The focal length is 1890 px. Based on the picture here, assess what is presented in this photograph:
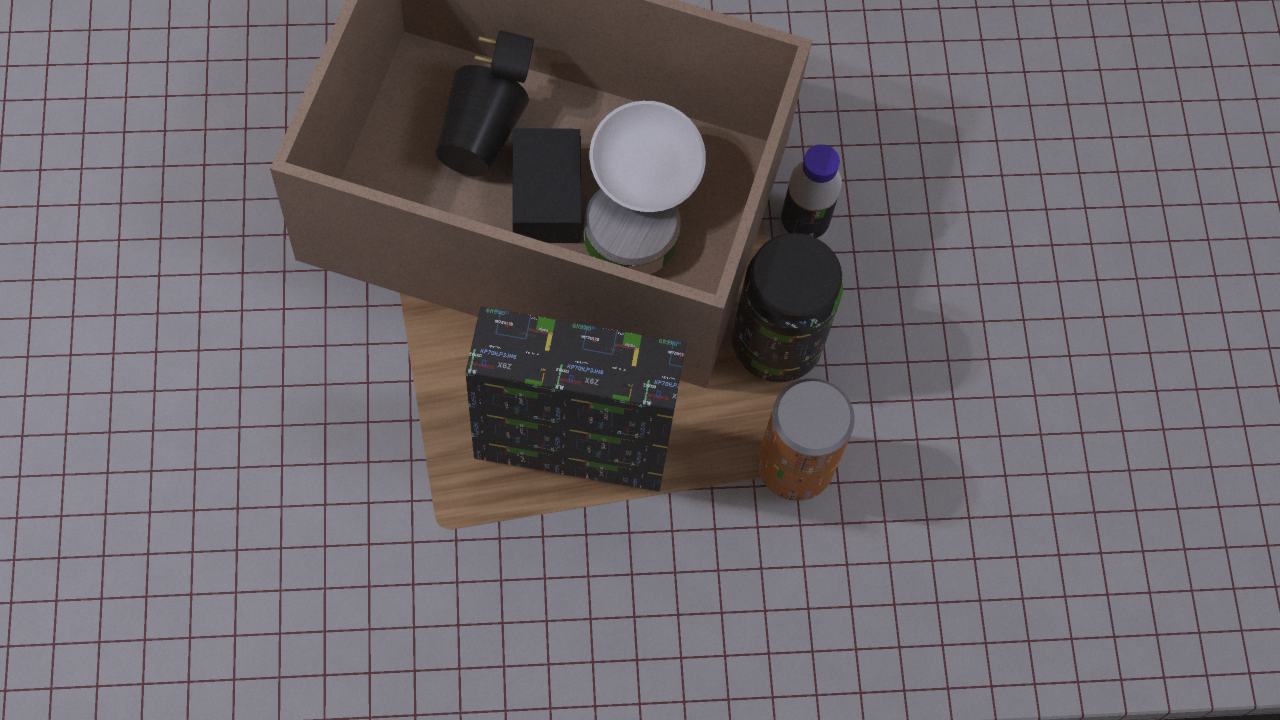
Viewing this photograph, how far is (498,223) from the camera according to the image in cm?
169.0

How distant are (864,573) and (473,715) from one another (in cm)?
34.5

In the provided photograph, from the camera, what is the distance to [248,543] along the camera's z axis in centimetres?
157.0

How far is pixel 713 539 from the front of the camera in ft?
5.219

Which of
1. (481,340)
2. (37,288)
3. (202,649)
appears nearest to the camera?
(481,340)

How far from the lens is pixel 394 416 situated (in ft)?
5.312

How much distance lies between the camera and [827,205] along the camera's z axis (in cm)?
162.9

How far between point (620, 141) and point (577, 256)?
0.695 feet

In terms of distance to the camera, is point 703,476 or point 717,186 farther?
point 717,186

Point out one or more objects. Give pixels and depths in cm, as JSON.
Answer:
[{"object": "can", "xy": [630, 234], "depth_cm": 165.3}, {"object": "bowl", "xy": [647, 156], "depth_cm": 167.4}]

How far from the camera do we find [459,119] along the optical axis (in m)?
1.659

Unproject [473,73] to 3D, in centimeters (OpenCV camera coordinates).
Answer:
(-14.7, -25.3, 167.1)

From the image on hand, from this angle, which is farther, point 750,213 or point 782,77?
point 782,77

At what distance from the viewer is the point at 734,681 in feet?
5.070

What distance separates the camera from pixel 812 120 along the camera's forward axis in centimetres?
175.0

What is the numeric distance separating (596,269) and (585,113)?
29.0 centimetres

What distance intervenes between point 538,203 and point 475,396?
0.250 metres

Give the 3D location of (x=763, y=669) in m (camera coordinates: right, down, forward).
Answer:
(0.101, 0.254, 1.550)
